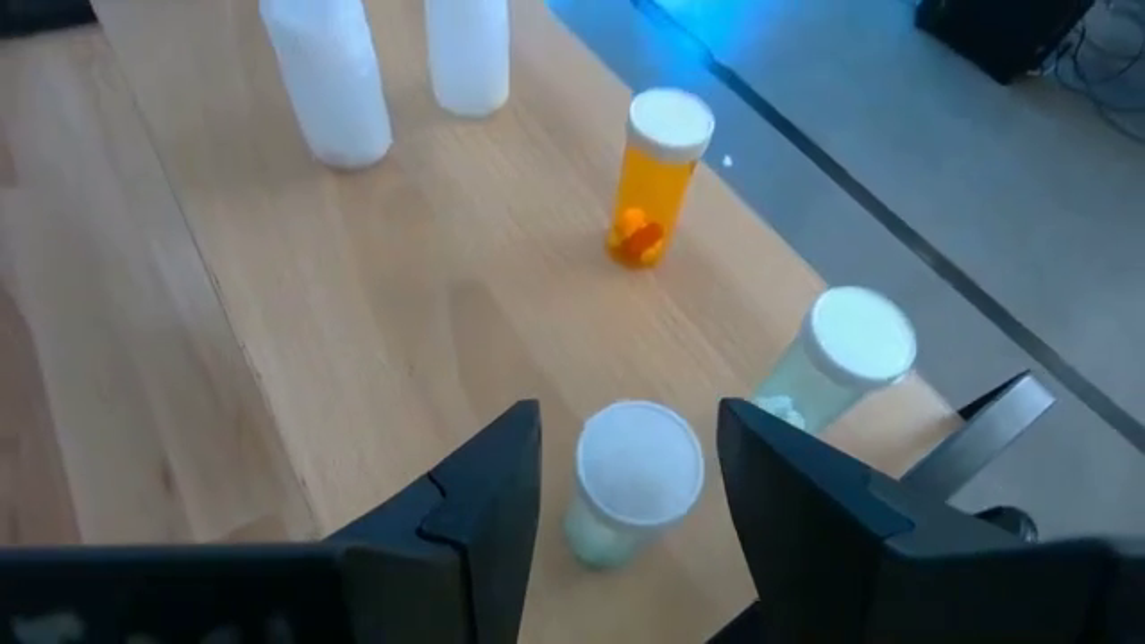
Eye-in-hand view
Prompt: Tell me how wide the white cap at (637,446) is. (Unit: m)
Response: 0.026 meters

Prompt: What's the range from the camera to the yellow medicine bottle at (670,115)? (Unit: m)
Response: 0.175 meters or so.

